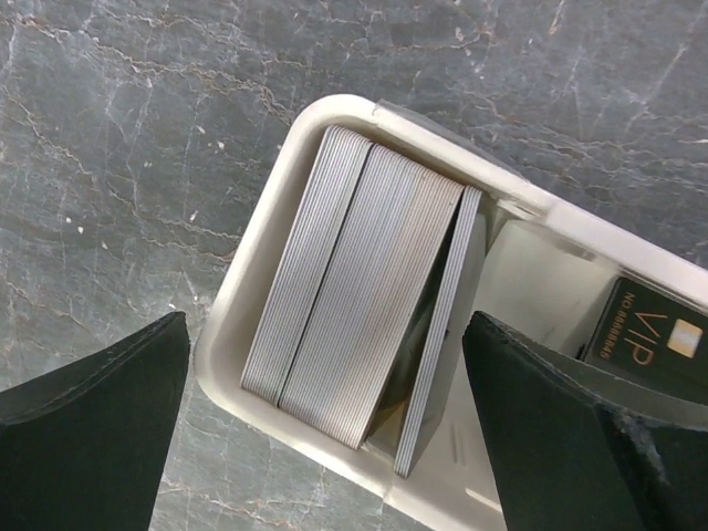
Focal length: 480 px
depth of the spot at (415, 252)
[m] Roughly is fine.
Its depth is about 0.13 meters.

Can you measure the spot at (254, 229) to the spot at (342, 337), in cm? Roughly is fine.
4 centimeters

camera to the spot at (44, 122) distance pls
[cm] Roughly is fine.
Roughly 20 centimeters.

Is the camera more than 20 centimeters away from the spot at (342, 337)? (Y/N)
N

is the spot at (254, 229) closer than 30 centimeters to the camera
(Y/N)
Y

